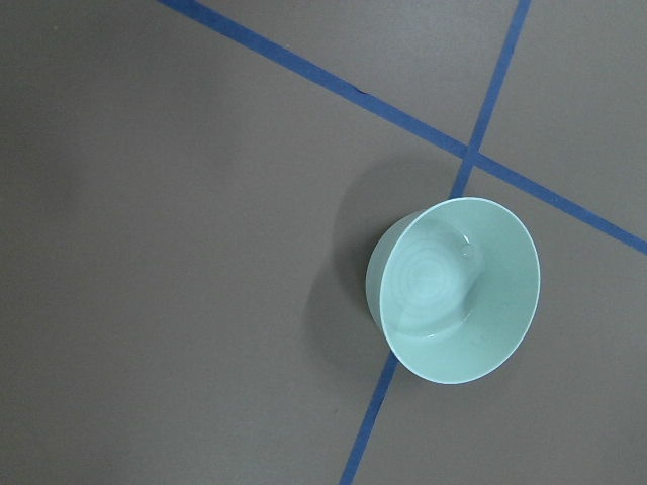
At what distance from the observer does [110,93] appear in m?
0.256

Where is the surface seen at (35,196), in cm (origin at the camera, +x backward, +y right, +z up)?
(-25.1, -15.4, 2.6)

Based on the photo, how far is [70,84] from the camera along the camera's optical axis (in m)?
0.249

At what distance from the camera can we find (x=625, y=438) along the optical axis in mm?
428

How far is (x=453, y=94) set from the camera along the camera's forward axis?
324 mm

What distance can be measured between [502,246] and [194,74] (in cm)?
22.7

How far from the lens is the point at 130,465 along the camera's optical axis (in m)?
0.285

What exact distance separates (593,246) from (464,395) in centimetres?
16.3

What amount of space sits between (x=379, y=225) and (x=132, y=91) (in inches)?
6.74

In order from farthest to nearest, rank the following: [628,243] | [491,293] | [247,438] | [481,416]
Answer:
1. [628,243]
2. [481,416]
3. [491,293]
4. [247,438]

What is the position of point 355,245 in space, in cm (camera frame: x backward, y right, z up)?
(-31.5, 2.1, 0.0)

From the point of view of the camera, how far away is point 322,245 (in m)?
0.307

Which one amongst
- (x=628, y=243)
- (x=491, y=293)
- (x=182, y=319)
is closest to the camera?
(x=182, y=319)

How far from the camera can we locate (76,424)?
272 mm

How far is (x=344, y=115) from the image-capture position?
0.301 meters

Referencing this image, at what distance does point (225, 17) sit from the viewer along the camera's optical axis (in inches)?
10.63

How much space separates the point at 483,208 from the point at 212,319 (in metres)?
0.184

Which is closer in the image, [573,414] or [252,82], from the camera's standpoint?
[252,82]

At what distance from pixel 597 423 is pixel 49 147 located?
472mm

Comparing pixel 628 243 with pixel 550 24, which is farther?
pixel 628 243

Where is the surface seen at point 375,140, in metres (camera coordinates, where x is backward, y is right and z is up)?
(-0.310, 0.034, 0.068)

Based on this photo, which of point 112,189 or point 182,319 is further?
point 182,319

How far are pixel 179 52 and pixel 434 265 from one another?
0.213 m
